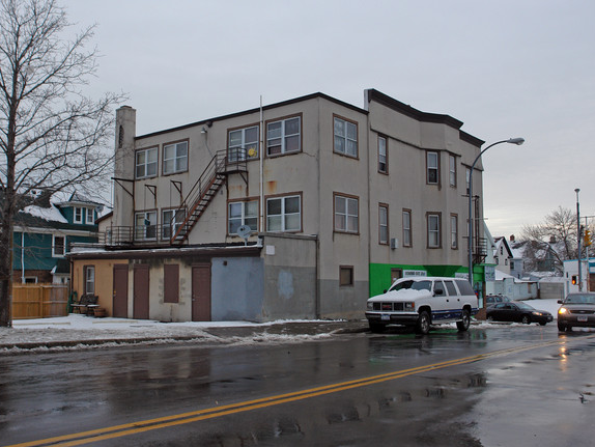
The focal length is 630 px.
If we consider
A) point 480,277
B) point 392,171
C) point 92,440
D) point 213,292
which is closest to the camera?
point 92,440

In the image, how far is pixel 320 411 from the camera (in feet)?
25.5

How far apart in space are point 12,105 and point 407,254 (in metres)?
20.6

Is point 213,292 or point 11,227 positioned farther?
point 213,292

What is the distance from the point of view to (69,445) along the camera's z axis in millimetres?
6137

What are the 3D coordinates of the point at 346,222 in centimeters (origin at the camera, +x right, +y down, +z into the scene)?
(226, -5, 2880)

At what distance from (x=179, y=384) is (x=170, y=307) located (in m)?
18.0

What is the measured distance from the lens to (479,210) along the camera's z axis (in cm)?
3841

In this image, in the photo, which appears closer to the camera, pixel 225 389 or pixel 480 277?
pixel 225 389

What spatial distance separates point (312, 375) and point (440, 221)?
81.3 feet

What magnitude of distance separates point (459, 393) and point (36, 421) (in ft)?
18.4

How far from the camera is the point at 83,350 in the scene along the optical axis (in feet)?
52.2

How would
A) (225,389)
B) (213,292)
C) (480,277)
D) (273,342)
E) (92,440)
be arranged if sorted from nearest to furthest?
(92,440) → (225,389) → (273,342) → (213,292) → (480,277)

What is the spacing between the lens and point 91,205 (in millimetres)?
52609

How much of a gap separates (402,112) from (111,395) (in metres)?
26.6

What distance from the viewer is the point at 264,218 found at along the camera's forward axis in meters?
28.8

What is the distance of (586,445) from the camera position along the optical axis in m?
6.25

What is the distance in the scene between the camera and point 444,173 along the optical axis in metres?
34.1

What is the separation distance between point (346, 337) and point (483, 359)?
7.18 meters

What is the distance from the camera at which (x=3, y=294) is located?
18716mm

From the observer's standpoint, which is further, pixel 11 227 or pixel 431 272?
pixel 431 272

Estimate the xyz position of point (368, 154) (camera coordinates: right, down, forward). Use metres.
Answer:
(3.41, -3.34, 30.04)

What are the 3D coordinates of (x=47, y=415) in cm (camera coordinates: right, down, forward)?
(-296, 226, 755)
